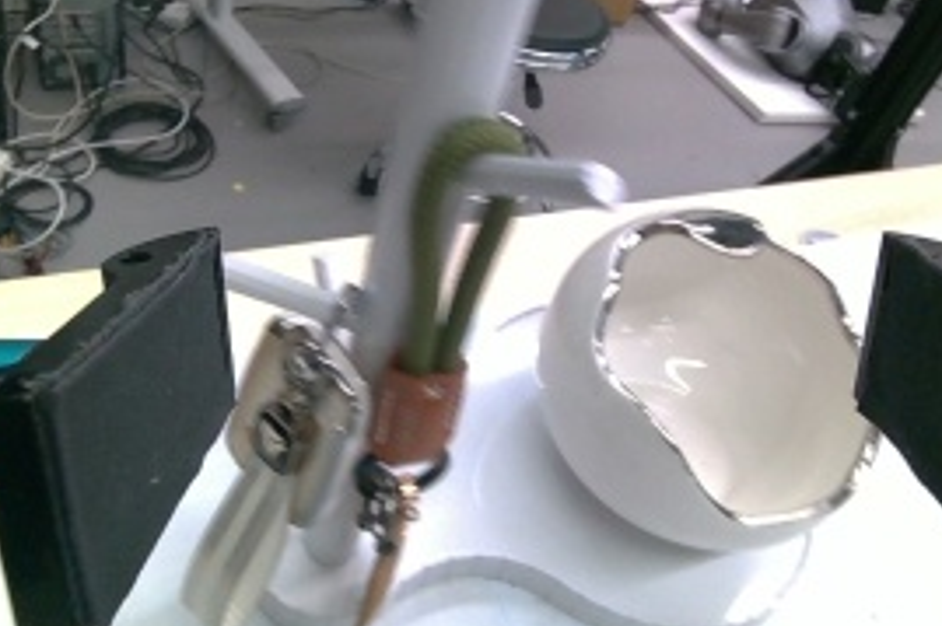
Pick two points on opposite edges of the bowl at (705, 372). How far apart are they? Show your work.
Real size ≈ 12.4 cm
Opposite edges: (669, 210), (731, 547)
Size in pixels = √((731 − 669)² + (547 − 210)²) = 343 px
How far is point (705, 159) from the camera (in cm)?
193.9
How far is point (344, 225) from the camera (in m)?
1.422
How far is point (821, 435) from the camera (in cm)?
31.0
